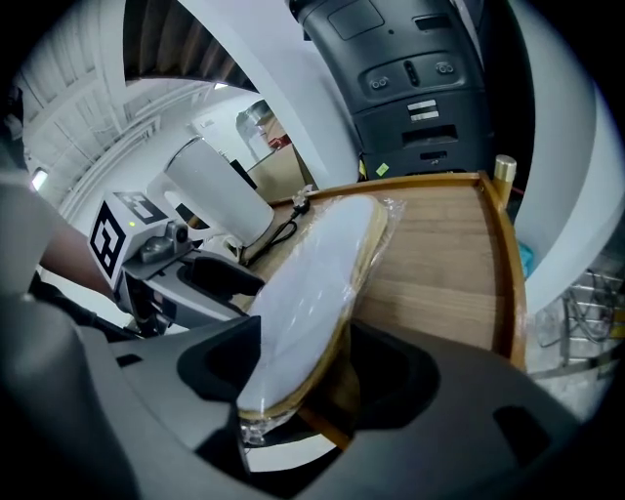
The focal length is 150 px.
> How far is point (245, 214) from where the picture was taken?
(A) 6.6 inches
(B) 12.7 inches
B
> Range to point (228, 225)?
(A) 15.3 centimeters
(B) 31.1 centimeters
B
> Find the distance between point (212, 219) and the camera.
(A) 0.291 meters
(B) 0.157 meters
A
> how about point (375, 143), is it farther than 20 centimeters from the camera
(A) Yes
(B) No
A
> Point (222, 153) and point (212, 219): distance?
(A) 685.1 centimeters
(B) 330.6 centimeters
B
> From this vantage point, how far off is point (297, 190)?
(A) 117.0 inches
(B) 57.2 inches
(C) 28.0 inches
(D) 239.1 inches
C
